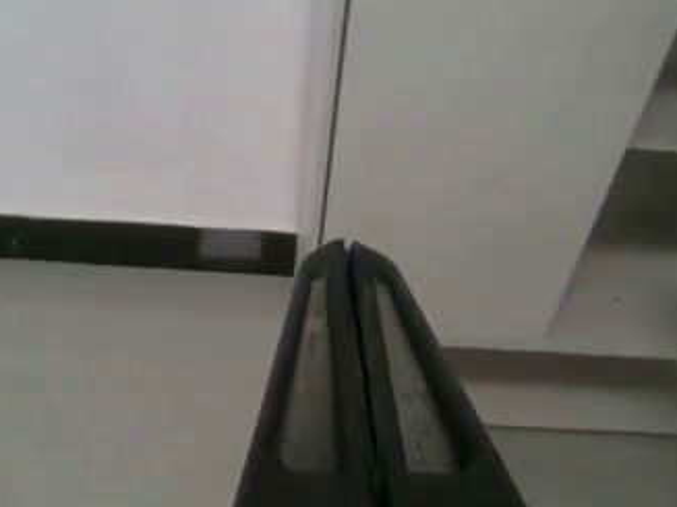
(1) the spot at pixel (528,129) or the spot at pixel (48,267) nearer to camera
Reply in plain English.
Solution: The closer one is the spot at pixel (528,129).
(2) How far does the camera sit from the spot at pixel (646,503)? Reply in plain English.
Solution: The depth is 0.695 meters.
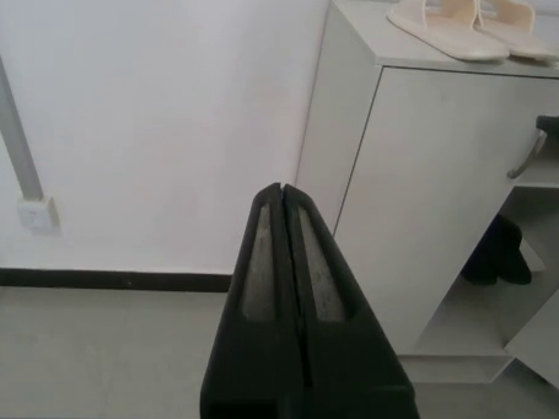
(3) the spot at pixel (203,161) or the spot at pixel (348,176) nearer to camera
Reply in plain English.
Solution: The closer one is the spot at pixel (348,176).
(4) How far does the camera sit from the spot at pixel (166,195)? Reply in plain English.
Solution: The depth is 0.805 meters.
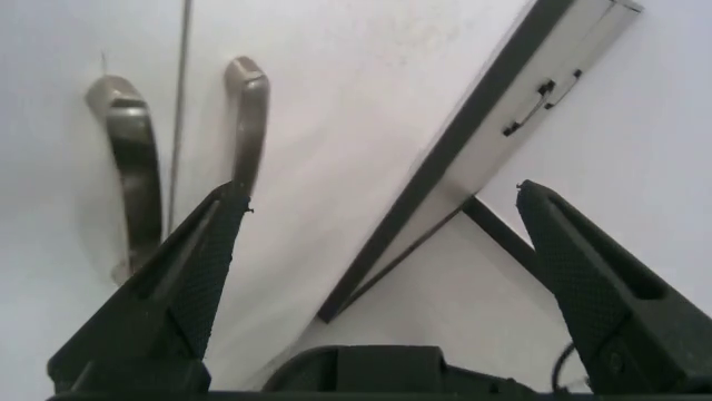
(5) the spot at pixel (636,90) or the spot at pixel (514,99) nearer to camera
Reply in plain English.
Solution: The closer one is the spot at pixel (514,99).
(6) How far does the camera sit from the spot at pixel (471,292)? Reply in plain English.
Solution: The depth is 1.141 meters.
